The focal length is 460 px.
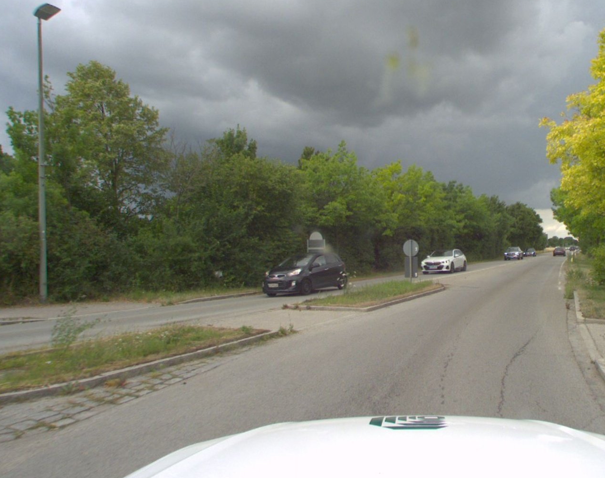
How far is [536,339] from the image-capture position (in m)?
6.49

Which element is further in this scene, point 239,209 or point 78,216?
point 239,209

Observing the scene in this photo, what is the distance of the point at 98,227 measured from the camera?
16.8 metres

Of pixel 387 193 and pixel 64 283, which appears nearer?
pixel 64 283

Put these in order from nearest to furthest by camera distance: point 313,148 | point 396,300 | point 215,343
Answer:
1. point 215,343
2. point 396,300
3. point 313,148

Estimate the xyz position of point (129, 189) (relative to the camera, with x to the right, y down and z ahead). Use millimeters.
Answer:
(-7570, -2247, 23397)

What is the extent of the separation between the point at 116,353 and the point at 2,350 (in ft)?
5.02

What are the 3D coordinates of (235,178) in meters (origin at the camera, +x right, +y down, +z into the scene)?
(-2.57, -2.46, 20.19)

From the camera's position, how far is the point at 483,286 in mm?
15883

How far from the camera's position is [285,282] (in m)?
16.0

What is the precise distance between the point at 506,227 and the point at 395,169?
34.6 metres

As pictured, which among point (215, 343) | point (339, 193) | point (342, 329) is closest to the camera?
point (215, 343)

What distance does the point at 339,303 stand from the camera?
37.1 feet

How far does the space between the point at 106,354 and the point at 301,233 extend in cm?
1888

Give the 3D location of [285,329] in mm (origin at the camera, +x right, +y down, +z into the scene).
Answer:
(-226, 1564, 8276)

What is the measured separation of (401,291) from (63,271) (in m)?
10.0

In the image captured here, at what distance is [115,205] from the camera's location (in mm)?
21098

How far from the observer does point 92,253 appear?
16.1 m

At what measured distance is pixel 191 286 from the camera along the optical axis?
57.7 feet

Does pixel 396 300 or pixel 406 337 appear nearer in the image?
pixel 406 337

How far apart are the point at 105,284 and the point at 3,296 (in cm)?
246

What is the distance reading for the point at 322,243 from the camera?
24096 mm

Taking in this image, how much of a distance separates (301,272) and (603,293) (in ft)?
30.7
